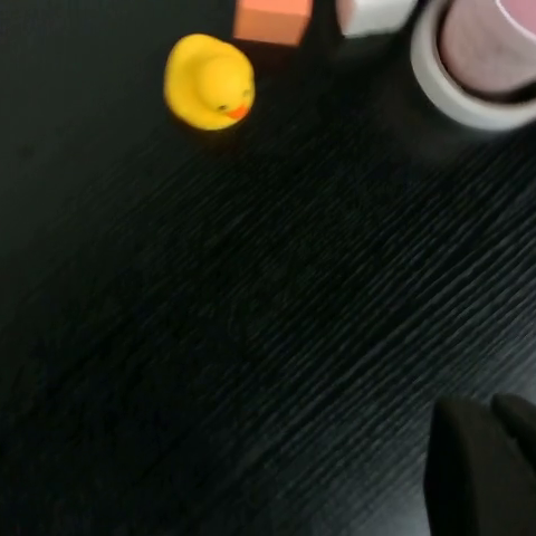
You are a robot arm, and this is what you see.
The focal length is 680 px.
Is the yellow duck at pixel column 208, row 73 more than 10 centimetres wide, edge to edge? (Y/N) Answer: N
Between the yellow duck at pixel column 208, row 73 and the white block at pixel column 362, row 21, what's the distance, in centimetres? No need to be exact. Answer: Just about 9 centimetres.
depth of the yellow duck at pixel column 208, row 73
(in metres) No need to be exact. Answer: Its depth is about 0.37 metres.
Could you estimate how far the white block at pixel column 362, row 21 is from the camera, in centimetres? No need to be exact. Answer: The depth is 38 centimetres.
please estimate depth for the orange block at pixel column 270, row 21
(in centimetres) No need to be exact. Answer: 38 centimetres from the camera.
